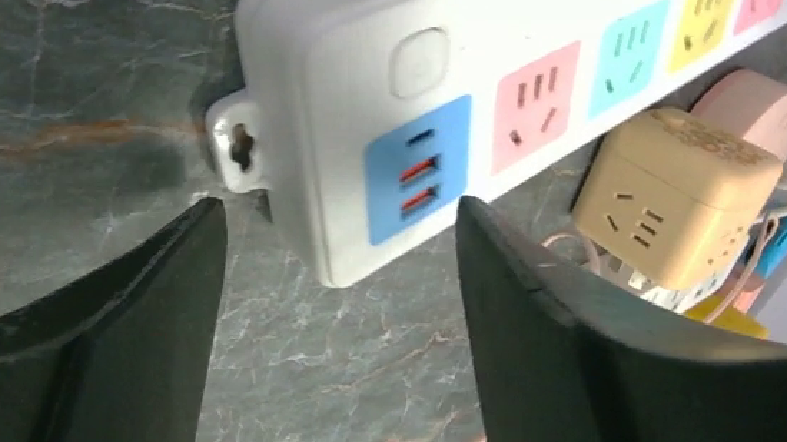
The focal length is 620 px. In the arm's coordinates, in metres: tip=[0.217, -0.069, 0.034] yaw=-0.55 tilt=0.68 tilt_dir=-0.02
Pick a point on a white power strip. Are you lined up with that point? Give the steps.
White power strip: pixel (460, 47)
Where the gripper would land, going straight down: (338, 209)
Gap right in the picture ≈ 0.032 m
Gap up in the picture ≈ 0.036 m
Picture right, in the arm's axes = (cos(yaw), sin(yaw)) = (cos(-0.55), sin(-0.55)) = (0.853, -0.523)
Picture up, in the arm's axes = (-sin(yaw), cos(yaw)) = (0.523, 0.853)
Move = gap right × picture right + gap up × picture up = 0.032 × (0.853, -0.523) + 0.036 × (0.523, 0.853) = (0.046, 0.014) m
New position = tip + move = (0.217, -0.069) + (0.046, 0.014) = (0.263, -0.055) m
Distance to move = √(0.046² + 0.014²) = 0.048 m
Lined up (within 0.02 m)? 0.048 ≥ 0.02, so no
